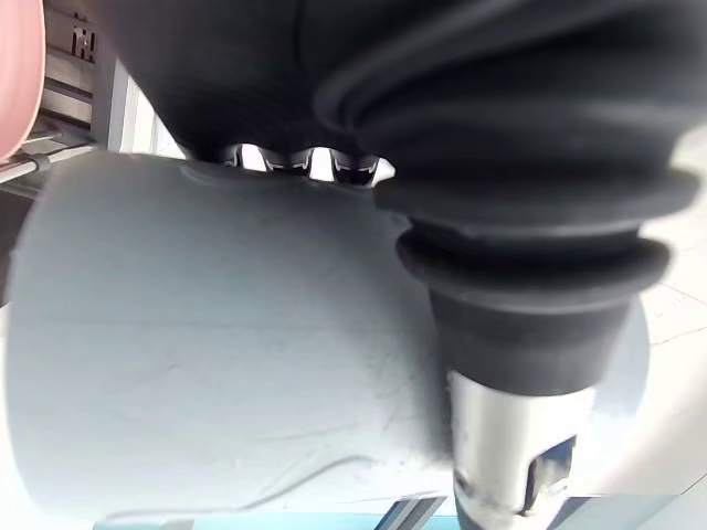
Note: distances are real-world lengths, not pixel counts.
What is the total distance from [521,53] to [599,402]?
3.62 inches

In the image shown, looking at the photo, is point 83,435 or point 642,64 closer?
point 642,64

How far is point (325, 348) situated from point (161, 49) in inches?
2.64

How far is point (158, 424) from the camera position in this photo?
6.9cm

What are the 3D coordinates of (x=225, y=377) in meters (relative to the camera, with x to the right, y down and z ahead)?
(-0.029, 0.022, 0.070)

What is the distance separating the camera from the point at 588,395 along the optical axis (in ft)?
0.23

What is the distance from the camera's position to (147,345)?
0.07 meters

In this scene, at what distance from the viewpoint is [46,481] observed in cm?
6.7

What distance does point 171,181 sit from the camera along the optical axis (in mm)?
83

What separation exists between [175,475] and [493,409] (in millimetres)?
68

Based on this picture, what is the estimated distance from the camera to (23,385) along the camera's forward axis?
0.213ft

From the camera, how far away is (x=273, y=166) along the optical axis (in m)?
0.10

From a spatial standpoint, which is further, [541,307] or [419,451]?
[419,451]

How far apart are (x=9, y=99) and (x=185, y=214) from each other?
0.37 m

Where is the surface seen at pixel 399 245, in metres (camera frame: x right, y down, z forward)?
(0.007, -0.006, 0.071)

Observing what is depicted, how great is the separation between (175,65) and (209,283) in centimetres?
4.4

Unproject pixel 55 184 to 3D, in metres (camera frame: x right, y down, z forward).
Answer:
(-0.071, -0.021, 0.077)

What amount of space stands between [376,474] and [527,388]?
1.62 inches

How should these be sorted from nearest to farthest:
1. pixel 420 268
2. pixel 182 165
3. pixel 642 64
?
pixel 642 64 → pixel 420 268 → pixel 182 165

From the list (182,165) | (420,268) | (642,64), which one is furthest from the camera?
(182,165)

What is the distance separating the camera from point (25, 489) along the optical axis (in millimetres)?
66

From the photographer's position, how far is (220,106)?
0.08 m
